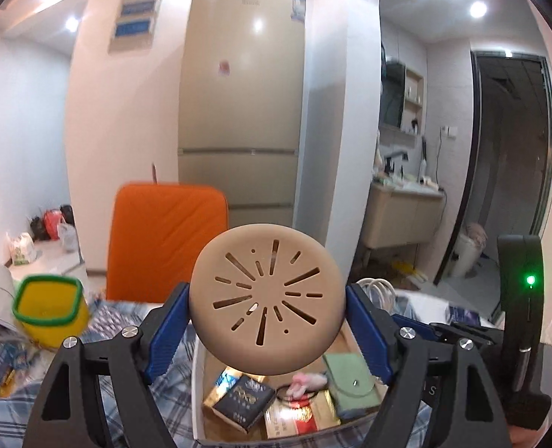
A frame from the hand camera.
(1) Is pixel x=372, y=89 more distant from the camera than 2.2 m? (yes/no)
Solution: No
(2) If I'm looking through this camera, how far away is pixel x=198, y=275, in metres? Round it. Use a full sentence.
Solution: From where the picture was taken, pixel x=198, y=275 is about 0.11 m away.
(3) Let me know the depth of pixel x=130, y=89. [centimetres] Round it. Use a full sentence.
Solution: In this image, the depth of pixel x=130, y=89 is roughly 104 cm.
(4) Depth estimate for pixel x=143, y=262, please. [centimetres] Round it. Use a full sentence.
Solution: Pixel x=143, y=262 is at a depth of 55 cm.
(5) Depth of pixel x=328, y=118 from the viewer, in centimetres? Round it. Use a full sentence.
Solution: Pixel x=328, y=118 has a depth from the camera of 120 cm.
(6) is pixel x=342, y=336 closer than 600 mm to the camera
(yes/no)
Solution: Yes
